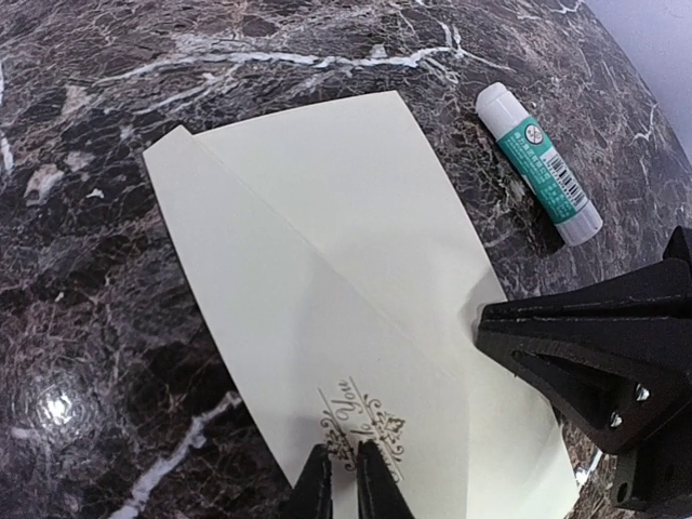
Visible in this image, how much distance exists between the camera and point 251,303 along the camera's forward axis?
111 mm

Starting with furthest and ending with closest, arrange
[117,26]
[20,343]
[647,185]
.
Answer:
1. [647,185]
2. [117,26]
3. [20,343]

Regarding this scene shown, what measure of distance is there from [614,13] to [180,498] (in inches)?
27.29

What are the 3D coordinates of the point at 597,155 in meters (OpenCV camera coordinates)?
(0.185, -0.075, 0.211)

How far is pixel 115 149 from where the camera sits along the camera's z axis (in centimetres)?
10.9

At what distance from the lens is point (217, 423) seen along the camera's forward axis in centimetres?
9.9

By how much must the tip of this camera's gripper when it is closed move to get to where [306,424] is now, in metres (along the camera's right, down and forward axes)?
(-0.012, -0.004, 0.014)

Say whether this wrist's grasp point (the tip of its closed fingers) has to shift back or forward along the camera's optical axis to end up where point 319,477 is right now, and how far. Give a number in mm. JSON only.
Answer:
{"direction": "back", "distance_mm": 19}

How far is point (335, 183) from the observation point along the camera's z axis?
133mm

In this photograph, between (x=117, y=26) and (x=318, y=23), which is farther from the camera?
(x=318, y=23)

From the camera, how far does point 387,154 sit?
0.144m

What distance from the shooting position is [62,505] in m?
0.074

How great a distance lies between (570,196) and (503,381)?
9.2cm

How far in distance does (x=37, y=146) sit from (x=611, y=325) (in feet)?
0.662

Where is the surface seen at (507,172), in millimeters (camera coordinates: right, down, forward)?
(85, -44, 167)

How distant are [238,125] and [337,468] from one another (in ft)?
0.400

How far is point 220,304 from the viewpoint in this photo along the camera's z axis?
108 millimetres

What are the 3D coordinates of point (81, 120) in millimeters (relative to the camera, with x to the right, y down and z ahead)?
(-93, -51, 107)

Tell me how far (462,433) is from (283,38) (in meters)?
0.179

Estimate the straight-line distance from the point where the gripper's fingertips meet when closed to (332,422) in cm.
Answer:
1.7

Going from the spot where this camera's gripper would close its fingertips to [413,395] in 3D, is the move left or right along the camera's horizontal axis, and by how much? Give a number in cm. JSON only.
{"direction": "right", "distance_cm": 2.4}

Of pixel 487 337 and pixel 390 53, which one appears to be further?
pixel 390 53

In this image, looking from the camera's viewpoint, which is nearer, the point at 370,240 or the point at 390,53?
the point at 370,240

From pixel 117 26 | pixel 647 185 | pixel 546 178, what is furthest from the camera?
pixel 647 185

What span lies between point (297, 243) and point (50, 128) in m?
0.104

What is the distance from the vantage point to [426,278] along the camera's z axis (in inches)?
5.28

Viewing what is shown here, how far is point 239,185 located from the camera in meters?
0.121
